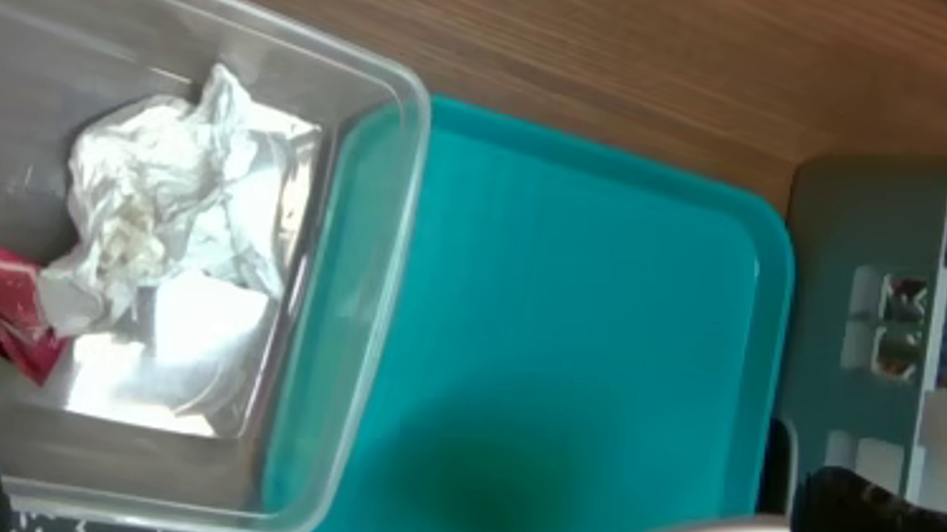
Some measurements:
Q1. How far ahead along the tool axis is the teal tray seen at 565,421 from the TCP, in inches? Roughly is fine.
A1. Around 11 in

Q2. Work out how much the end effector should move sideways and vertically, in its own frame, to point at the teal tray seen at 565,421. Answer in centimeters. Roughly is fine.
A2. 9 cm right, then 24 cm down

